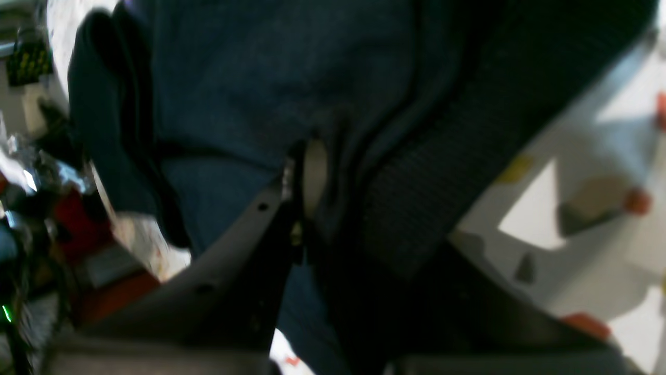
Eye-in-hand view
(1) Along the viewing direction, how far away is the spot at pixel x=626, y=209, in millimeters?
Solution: 58 mm
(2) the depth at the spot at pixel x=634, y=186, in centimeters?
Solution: 5.6 cm
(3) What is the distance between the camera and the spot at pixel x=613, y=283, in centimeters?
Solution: 6.3 cm
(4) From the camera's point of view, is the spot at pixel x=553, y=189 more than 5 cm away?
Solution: Yep
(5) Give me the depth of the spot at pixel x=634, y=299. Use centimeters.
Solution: 6.1 cm
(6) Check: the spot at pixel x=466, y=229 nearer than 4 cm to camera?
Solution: Nope
